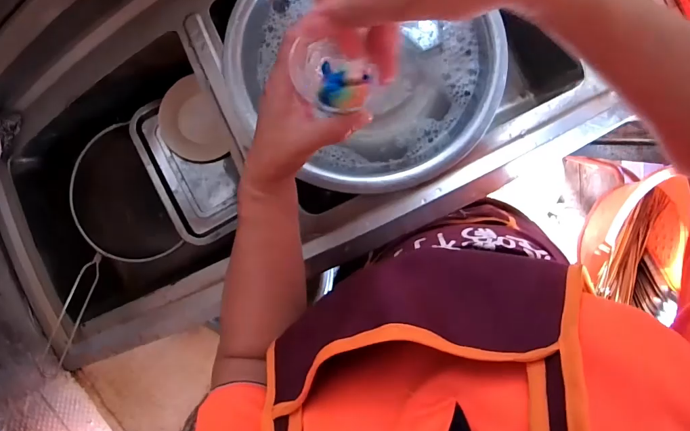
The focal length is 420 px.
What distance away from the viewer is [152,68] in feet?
2.059

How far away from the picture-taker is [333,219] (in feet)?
1.658

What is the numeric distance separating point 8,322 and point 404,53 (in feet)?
2.499

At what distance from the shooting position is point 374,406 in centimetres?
22.4

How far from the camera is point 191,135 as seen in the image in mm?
641

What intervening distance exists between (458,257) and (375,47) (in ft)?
0.505

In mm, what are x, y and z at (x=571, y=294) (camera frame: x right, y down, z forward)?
(136, 50, 221)

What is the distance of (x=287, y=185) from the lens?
35.5 cm

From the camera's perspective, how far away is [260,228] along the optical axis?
353 millimetres

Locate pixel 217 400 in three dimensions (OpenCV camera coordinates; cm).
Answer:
(-10.1, 15.1, 30.2)

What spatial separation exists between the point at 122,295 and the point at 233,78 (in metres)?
0.559

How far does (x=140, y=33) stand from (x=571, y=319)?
1.912 feet

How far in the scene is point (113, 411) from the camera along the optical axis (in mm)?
642

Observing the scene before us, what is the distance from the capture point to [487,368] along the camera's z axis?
20.8cm

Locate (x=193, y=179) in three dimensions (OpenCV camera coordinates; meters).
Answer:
(-0.253, -0.058, 0.662)

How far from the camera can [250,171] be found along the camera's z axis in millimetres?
343
